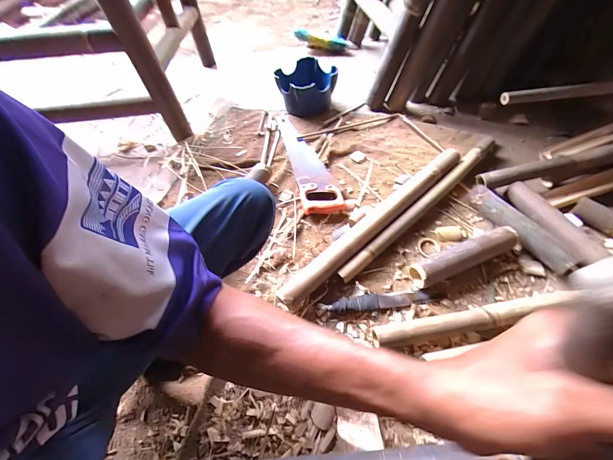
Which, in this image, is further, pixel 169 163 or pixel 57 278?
pixel 169 163

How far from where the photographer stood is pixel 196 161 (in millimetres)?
861

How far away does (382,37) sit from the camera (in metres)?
1.34

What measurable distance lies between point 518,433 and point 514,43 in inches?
45.00

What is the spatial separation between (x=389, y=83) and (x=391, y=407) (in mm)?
1023

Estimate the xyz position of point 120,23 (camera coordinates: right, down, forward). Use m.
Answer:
(-0.471, -0.523, 0.687)

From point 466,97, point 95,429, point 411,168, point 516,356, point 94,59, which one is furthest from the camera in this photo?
point 94,59

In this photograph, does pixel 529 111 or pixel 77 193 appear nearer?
pixel 77 193

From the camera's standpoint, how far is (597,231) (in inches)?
25.93

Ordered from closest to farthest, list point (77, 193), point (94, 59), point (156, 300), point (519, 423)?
point (519, 423) → point (77, 193) → point (156, 300) → point (94, 59)

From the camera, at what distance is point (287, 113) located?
1012mm

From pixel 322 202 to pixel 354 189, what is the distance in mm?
120

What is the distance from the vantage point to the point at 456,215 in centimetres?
72.1

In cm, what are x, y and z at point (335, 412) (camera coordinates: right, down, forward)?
(5.3, 33.4, 49.5)

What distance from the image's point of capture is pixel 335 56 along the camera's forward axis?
49.40 inches

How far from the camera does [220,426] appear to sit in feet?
1.63

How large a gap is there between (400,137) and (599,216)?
0.54m

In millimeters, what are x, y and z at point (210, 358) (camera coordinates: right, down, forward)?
(-92, 124, 260)

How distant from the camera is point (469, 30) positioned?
80.3cm

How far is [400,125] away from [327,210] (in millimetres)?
456

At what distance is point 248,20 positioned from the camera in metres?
1.56

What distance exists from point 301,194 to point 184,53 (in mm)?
1566

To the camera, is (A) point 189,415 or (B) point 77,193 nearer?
(B) point 77,193
